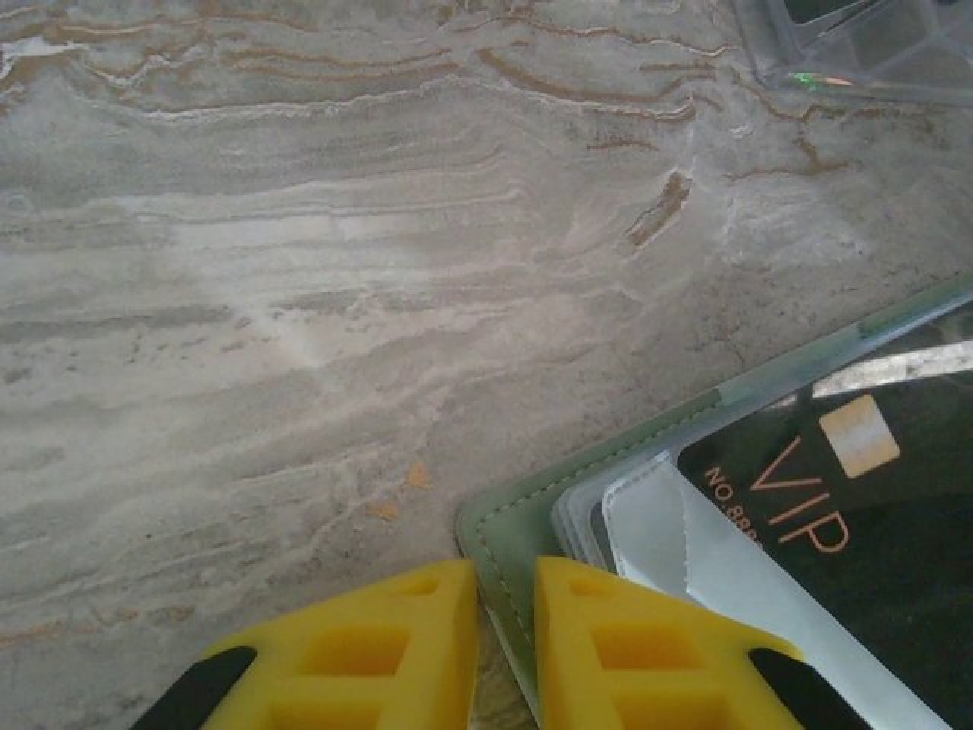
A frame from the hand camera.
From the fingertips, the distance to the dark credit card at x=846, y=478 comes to 6.1 cm.
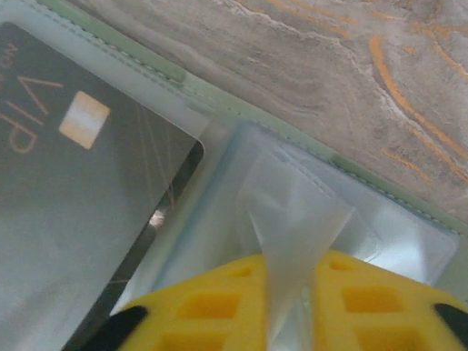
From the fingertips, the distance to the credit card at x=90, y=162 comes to 5.6 cm.
